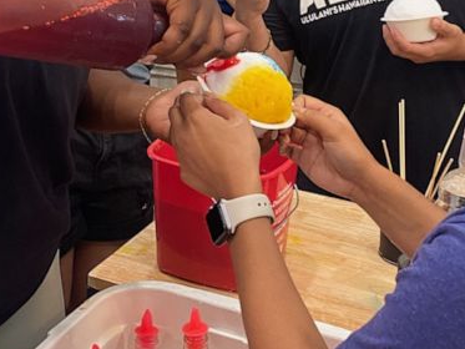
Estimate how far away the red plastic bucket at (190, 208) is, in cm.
139.5
